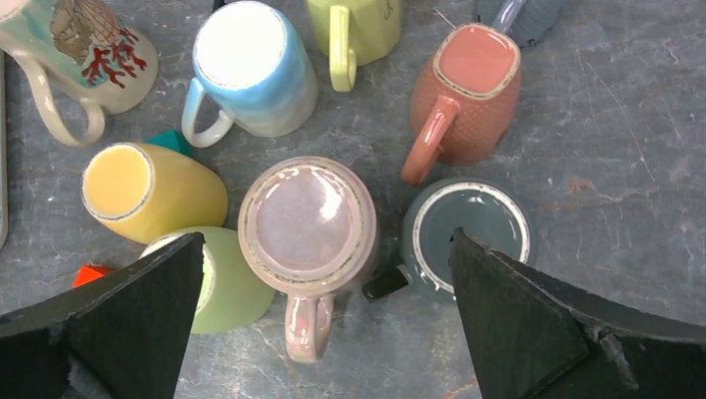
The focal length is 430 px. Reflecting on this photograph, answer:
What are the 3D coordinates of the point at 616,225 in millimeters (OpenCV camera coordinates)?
(205, 21, 346)

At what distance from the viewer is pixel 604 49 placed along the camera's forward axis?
0.375 meters

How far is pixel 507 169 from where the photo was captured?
0.363 m

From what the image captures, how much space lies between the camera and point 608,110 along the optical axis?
364mm

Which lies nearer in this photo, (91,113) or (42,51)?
(42,51)

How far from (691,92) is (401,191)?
9.69 inches

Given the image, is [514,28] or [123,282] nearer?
[123,282]

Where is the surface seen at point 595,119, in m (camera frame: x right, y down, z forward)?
(0.200, -0.066, 0.364)

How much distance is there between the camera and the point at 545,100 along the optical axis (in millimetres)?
372

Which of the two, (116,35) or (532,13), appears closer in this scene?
(532,13)

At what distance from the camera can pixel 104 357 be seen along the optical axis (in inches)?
3.22

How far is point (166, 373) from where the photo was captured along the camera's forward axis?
0.113m

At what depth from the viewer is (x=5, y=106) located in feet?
1.412

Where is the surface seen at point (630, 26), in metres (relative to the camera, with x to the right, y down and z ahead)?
(0.237, -0.148, 0.376)

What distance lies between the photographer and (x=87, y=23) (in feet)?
1.080

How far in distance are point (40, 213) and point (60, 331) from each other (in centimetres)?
42.1

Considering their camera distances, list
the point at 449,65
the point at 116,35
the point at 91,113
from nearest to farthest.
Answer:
1. the point at 449,65
2. the point at 116,35
3. the point at 91,113

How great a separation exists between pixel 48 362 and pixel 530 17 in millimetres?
371

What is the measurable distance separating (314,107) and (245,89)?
9.1 centimetres

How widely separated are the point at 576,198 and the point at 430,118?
151 millimetres

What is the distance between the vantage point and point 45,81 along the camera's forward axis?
32.8 centimetres

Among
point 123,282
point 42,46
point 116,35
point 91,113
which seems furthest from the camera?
point 91,113

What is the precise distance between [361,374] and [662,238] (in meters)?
0.254
